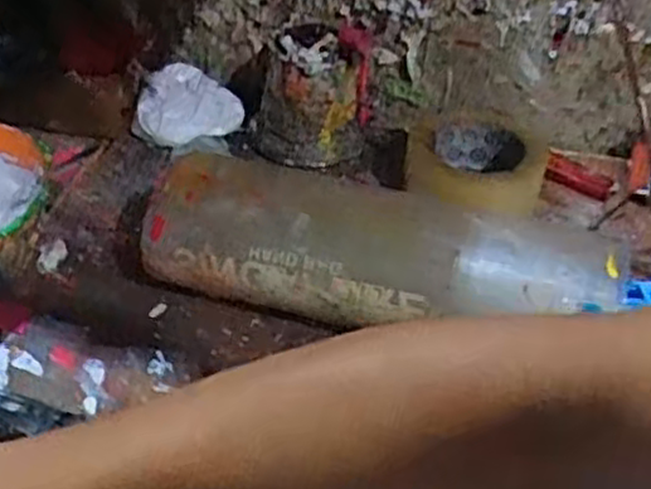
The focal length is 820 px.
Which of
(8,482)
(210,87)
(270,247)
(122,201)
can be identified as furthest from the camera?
(210,87)

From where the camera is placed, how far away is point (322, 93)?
699mm

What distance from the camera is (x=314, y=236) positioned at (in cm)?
55.0

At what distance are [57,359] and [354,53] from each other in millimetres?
350

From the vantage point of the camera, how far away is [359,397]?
0.300 m

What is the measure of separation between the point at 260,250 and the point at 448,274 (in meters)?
0.125

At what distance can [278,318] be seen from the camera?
1.934 feet

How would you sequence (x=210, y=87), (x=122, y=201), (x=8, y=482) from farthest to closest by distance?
(x=210, y=87) → (x=122, y=201) → (x=8, y=482)

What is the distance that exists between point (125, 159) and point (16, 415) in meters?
0.275

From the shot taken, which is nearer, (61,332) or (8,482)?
(8,482)

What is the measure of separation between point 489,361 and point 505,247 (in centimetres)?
25.9

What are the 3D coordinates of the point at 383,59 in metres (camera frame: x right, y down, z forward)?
(0.051, -0.166, 0.755)

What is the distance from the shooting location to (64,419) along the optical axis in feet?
1.696

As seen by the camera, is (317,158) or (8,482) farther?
(317,158)

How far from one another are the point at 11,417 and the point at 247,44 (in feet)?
1.349

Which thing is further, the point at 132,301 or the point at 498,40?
the point at 498,40

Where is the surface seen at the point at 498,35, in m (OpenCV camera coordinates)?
(0.147, -0.179, 0.730)

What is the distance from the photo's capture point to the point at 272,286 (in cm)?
55.7

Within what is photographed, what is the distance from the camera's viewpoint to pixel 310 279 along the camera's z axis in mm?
549

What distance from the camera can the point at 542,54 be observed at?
0.734m

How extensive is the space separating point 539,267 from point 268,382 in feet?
0.921

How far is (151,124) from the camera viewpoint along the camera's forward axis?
2.373 ft

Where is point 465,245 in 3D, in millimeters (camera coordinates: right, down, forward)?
(90, 1, 549)
